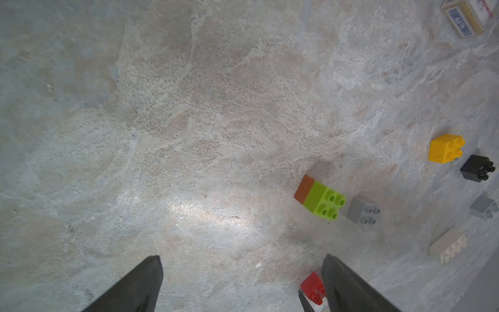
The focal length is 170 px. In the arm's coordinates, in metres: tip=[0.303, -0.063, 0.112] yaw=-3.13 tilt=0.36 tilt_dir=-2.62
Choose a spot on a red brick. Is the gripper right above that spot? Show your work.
Red brick: pixel (313, 287)
Where the gripper would land: (213, 188)
Error right in the picture ≈ 0.139 m
Error up in the picture ≈ -0.165 m
Picture right, in the arm's axes = (cos(yaw), sin(yaw)) = (cos(-3.13), sin(-3.13)) = (-1.000, -0.012)
Picture up, in the arm's axes = (-sin(yaw), cos(yaw)) = (0.012, -1.000)
Move = error right * picture right + error up * picture up = 0.139 * (-1.000, -0.012) + (-0.165) * (0.012, -1.000) = (-0.141, 0.163) m
Goal = tip + move = (0.303, -0.063) + (-0.141, 0.163) = (0.162, 0.100) m
Distance to move = sqrt((-0.141)^2 + 0.163^2) = 0.216 m
Lined up (within 0.02 m)? 0.216 >= 0.02, so no
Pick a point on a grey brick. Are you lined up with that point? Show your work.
Grey brick: pixel (363, 210)
Where the gripper would land: (213, 188)
Error right in the picture ≈ 0.203 m
Error up in the picture ≈ -0.053 m
Picture right, in the arm's axes = (cos(yaw), sin(yaw)) = (cos(-3.13), sin(-3.13)) = (-1.000, -0.012)
Picture up, in the arm's axes = (-sin(yaw), cos(yaw)) = (0.012, -1.000)
Move = error right * picture right + error up * picture up = 0.203 * (-1.000, -0.012) + (-0.053) * (0.012, -1.000) = (-0.204, 0.051) m
Goal = tip + move = (0.303, -0.063) + (-0.204, 0.051) = (0.099, -0.012) m
Distance to move = sqrt((-0.204)^2 + 0.051^2) = 0.210 m
Lined up (within 0.02 m)? 0.210 >= 0.02, so no
